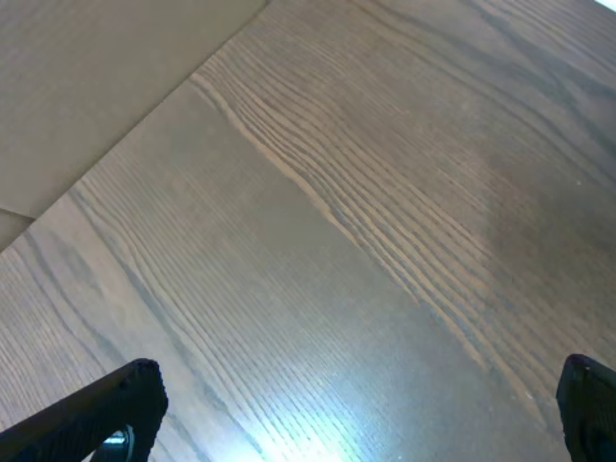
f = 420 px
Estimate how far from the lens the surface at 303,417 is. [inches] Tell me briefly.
The depth of the surface at 303,417 is 15 in.
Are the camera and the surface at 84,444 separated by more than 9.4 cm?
no
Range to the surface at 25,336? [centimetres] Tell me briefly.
Relative to the camera, the surface at 25,336 sits at a depth of 48 cm.
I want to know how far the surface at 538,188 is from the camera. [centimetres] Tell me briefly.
The surface at 538,188 appears at a camera distance of 37 cm.
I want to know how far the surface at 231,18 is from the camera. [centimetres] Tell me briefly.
Looking through the camera, the surface at 231,18 is about 50 cm away.
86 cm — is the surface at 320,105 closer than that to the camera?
yes
